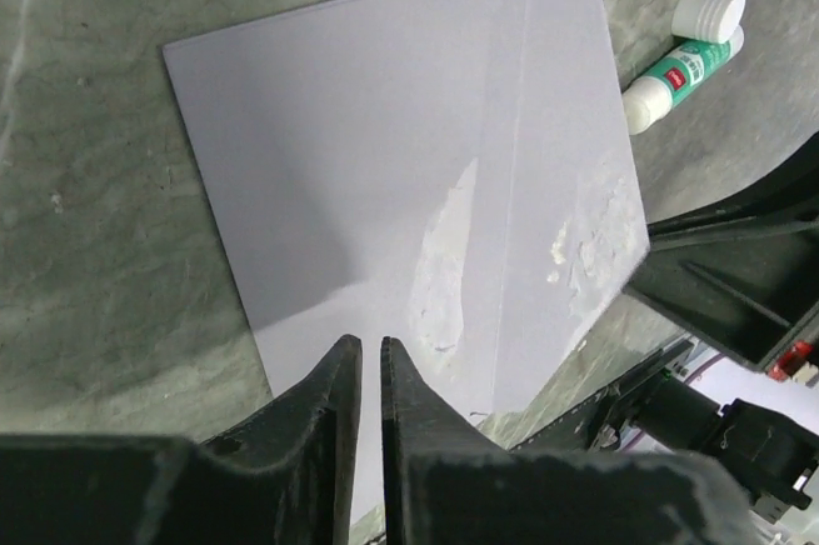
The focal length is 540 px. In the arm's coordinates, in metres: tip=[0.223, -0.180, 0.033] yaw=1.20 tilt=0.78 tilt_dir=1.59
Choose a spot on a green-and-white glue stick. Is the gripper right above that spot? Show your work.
Green-and-white glue stick: at (679, 64)
Spot straight below the gripper: (314, 303)
Offset right in the picture ≈ 0.180 m
Offset up in the picture ≈ 0.045 m
Picture right, in the arm's axes = (cos(yaw), sin(yaw)) = (cos(1.20), sin(1.20)) = (0.362, 0.932)
Picture up, in the arm's axes = (-sin(yaw), cos(yaw)) = (-0.932, 0.362)
Move = offset right * picture right + offset up * picture up = 0.180 * (0.362, 0.932) + 0.045 * (-0.932, 0.362) = (0.023, 0.184) m
New position = tip + move = (0.223, -0.180) + (0.023, 0.184) = (0.246, 0.004) m
Distance to move = sqrt(0.023^2 + 0.184^2) = 0.185 m
Lined up (within 0.02 m)? 0.185 >= 0.02, so no
